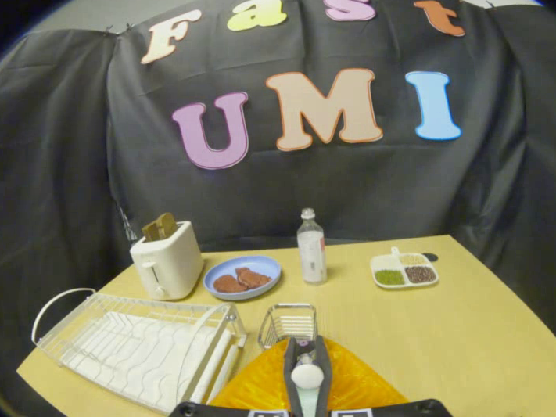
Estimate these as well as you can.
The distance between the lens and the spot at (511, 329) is 26.3 centimeters.
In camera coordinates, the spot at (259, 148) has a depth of 85.8 centimeters.
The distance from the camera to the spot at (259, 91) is 80.6 centimeters.
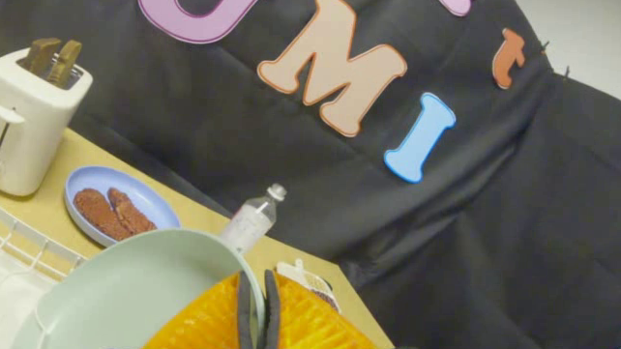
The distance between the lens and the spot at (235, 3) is 63.8 centimeters.
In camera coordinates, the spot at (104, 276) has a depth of 18.8 centimeters.
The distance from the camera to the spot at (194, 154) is 75.3 centimeters.
